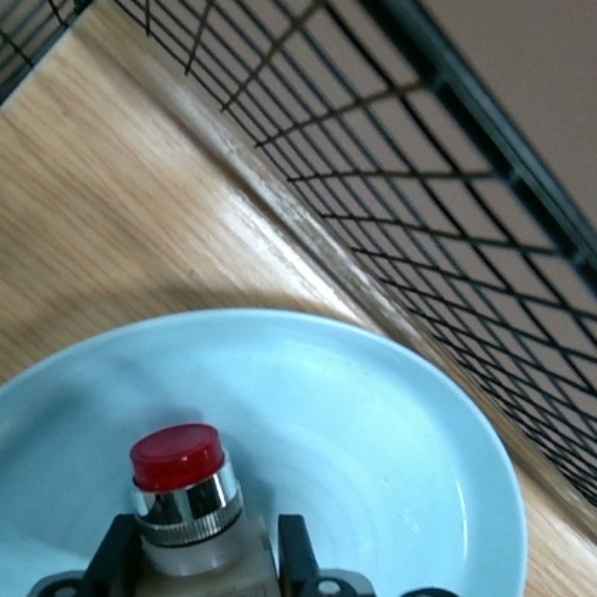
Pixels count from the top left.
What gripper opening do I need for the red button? around 2.2 centimetres
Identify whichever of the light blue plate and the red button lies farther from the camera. the light blue plate
